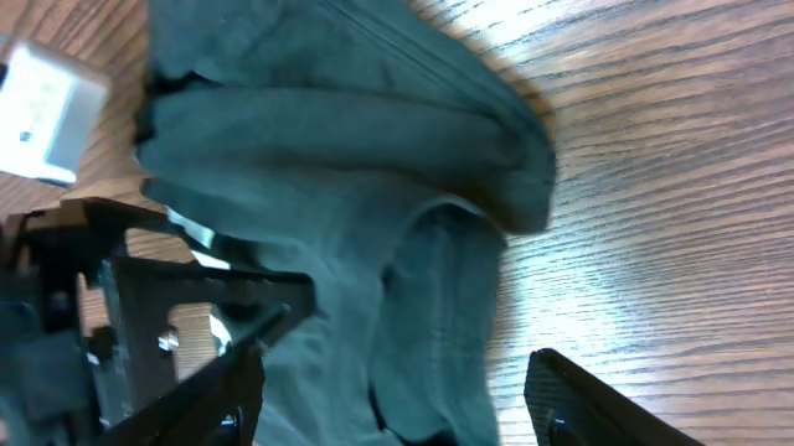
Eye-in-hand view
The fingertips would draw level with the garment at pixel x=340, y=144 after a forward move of 0.116 m.
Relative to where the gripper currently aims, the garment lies 0.026 m left and 0.025 m up.
